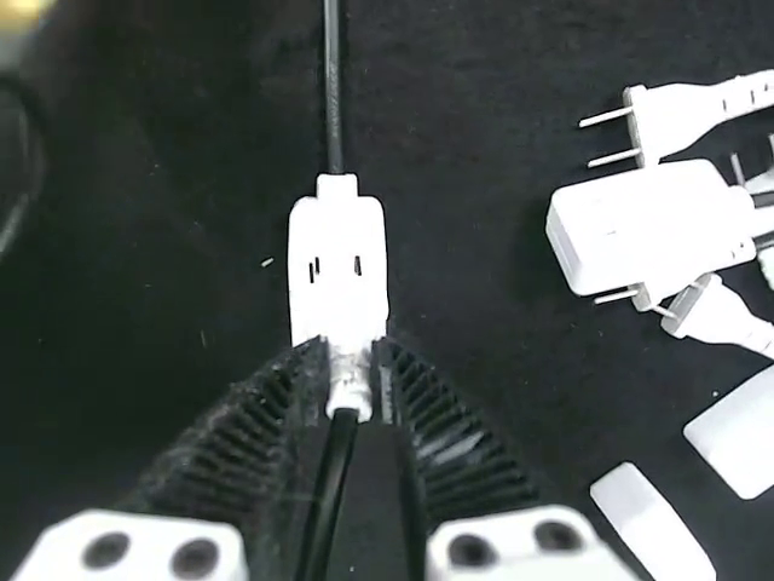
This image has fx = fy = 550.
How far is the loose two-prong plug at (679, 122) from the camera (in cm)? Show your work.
Real size ≈ 1.9 cm
Endpoints: (675, 84), (682, 149)
Size in the image = sqrt((682 - 675)^2 + (149 - 84)^2) = 65 px
Depth = focal length * real size / size in the image = 550 * 1.9 / 65 = 16.1 cm
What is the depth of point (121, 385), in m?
0.195
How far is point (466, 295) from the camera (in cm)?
18.9
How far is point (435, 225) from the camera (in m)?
0.180
